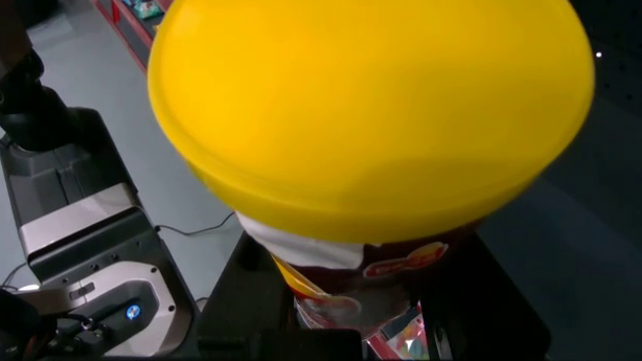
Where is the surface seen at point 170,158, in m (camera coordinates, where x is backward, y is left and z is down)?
(-1.542, 0.668, -0.097)

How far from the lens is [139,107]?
172.6 cm

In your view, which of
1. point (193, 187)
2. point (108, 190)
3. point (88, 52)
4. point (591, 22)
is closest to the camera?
point (591, 22)

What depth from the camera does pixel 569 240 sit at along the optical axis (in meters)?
0.293

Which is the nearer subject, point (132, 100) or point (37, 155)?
point (37, 155)

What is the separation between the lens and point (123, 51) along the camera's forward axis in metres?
1.967

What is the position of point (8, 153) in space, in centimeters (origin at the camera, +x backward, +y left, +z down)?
(-49.8, 44.7, -3.9)

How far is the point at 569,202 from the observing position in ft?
1.028

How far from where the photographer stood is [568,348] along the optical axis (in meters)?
0.247

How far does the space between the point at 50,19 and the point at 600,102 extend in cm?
284.6

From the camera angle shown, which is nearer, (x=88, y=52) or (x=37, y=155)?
(x=37, y=155)

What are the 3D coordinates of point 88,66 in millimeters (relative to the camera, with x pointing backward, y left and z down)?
(-1920, 1291, -633)

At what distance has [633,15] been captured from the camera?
13.25 inches

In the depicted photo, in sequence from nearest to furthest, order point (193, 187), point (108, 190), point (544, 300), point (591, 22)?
1. point (544, 300)
2. point (591, 22)
3. point (108, 190)
4. point (193, 187)

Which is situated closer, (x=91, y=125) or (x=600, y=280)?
(x=600, y=280)

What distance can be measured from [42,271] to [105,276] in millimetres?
71

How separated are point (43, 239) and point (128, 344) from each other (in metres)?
0.177

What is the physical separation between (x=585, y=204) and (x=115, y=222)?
54.8cm

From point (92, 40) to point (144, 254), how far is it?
6.999 ft

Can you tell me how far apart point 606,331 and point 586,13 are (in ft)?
1.042

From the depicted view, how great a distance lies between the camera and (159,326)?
414 millimetres

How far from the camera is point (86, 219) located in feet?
1.532

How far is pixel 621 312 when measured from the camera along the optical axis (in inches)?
10.23
